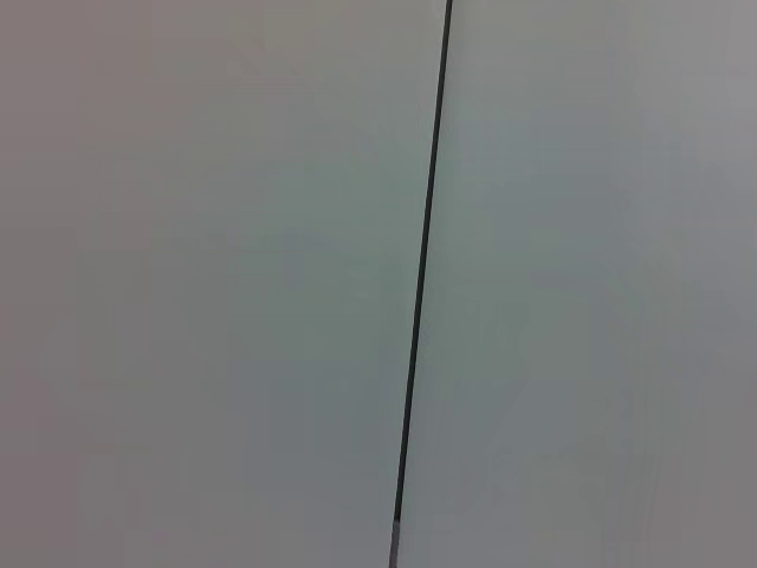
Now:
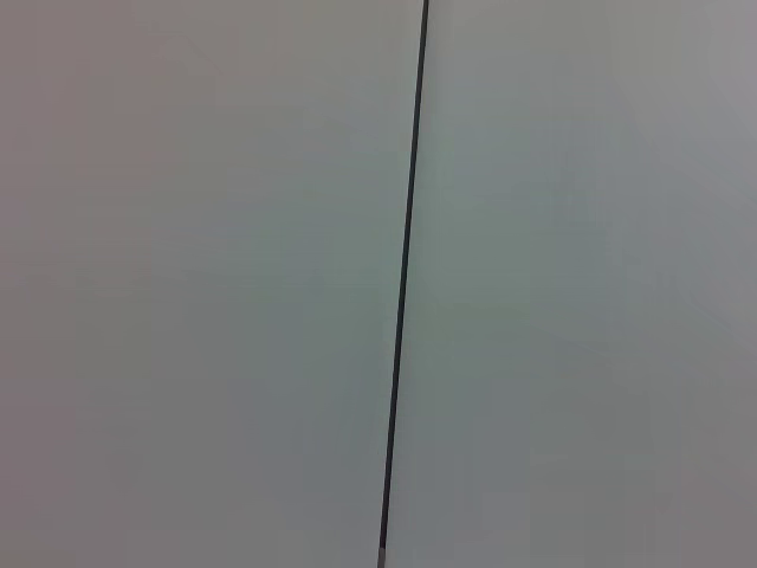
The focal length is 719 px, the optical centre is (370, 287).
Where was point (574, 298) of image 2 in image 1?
[607, 265]
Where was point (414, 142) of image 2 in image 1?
[440, 96]
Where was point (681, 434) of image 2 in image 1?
[717, 410]
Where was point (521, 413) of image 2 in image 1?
[547, 385]
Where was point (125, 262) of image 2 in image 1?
[133, 215]
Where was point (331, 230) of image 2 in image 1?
[350, 187]
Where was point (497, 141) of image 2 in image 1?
[529, 96]
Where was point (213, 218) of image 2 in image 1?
[226, 171]
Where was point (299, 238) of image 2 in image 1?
[317, 195]
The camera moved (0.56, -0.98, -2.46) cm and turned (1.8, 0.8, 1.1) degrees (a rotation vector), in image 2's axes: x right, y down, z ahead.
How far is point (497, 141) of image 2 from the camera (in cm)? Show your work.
Same point in image 1: (529, 96)
Lens distortion: small
Without the rotation = (529, 96) rotated by (-1.8, -0.8, -1.1) degrees = (514, 118)
Disparity in y = 118 − 141 = -23 px
Pixels from centre = 118 − 287 = -169 px
Depth = (focal length × move down − pixels from centre × move ahead) / disparity = (719 × (-0.98) − (-169) × (-2.46)) / (-23) = (-704.62 − 415.74) / (-23) = -1120.36 / (-23) = 48.7 cm
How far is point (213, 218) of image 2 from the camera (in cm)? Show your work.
Same point in image 1: (226, 171)
Lens distortion: small
Without the rotation = (226, 171) rotated by (-1.8, -0.8, -1.1) degrees = (214, 197)
Disparity in y = 197 − 218 = -21 px
Pixels from centre = 197 − 287 = -90 px
Depth = (focal length × move down − pixels from centre × move ahead) / disparity = (719 × (-0.98) − (-90) × (-2.46)) / (-21) = (-704.62 − 221.4) / (-21) = -926.02 / (-21) = 44.1 cm
